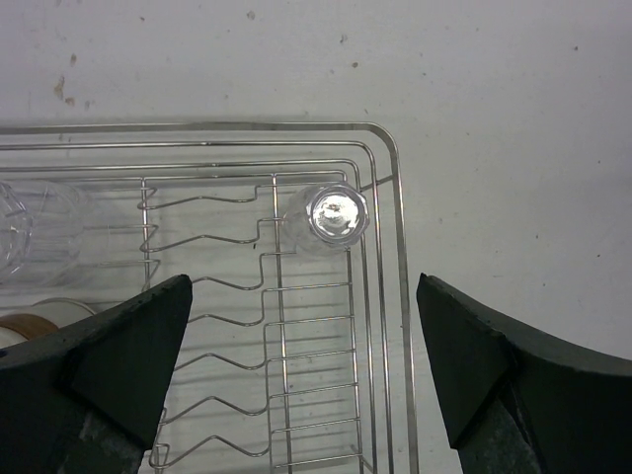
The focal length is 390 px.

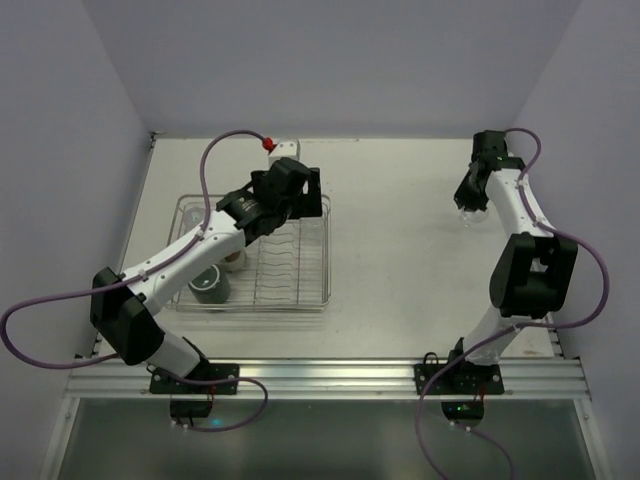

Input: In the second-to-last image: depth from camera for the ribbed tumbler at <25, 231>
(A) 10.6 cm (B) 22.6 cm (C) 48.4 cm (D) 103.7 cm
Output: (B) 22.6 cm
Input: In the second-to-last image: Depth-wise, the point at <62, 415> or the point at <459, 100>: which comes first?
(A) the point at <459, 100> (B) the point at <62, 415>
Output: (B) the point at <62, 415>
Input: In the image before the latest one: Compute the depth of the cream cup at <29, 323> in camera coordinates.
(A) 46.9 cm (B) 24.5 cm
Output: (B) 24.5 cm
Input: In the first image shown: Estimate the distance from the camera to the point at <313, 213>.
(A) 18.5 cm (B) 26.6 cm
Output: (B) 26.6 cm
